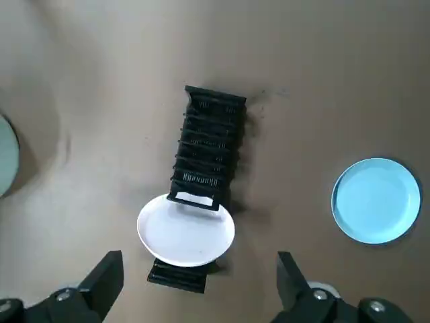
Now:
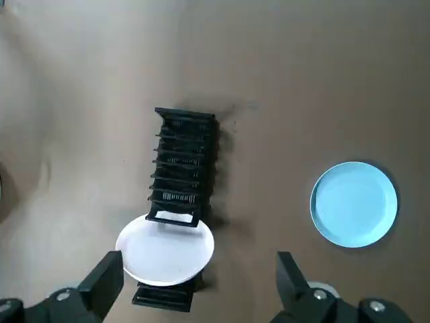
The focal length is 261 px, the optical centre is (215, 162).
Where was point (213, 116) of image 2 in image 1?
[244, 99]
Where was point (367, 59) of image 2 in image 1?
[408, 52]
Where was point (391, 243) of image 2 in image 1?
[409, 242]
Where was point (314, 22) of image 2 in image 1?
[356, 8]
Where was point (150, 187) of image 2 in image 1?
[173, 167]
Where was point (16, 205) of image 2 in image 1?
[34, 175]
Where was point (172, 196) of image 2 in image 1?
[192, 177]
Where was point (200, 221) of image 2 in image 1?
[220, 206]
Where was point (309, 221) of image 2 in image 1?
[329, 215]
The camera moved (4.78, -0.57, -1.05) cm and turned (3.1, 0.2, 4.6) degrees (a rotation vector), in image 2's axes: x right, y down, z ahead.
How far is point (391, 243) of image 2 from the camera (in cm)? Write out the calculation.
Match in image 1: (409, 242)
Lens distortion: small
With the camera's turn undone = (409, 242) rotated by (-3.1, -0.2, -4.6) degrees = (417, 241)
Disparity in x = 417 - 391 = 26 px
Pixels from centre = 417 - 215 = 202 px
Depth = (focal length * move right - pixels from centre * move ahead) / disparity = (261 * 4.78 - 202 * (-1.05)) / 26 = (1247.58 - (-212.1)) / 26 = 1459.68 / 26 = 56.1 cm
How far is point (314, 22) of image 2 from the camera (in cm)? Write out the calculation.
Match in image 1: (356, 8)
Lens distortion: small
With the camera's turn undone = (356, 8) rotated by (-3.1, -0.2, -4.6) degrees = (339, 16)
Disparity in x = 339 - 314 = 25 px
Pixels from centre = 339 - 215 = 124 px
Depth = (focal length * move right - pixels from centre * move ahead) / disparity = (261 * 4.78 - 124 * (-1.05)) / 25 = (1247.58 - (-130.2)) / 25 = 1377.78 / 25 = 55.1 cm
